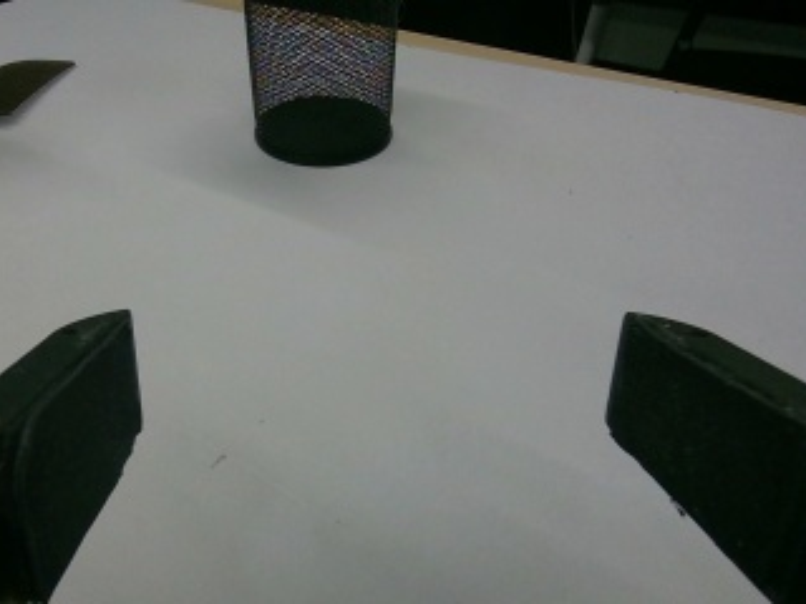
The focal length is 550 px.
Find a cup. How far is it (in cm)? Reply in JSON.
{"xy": [318, 41], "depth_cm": 26.1}
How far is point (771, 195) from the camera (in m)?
0.28
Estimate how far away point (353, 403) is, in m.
0.19
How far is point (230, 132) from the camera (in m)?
0.34
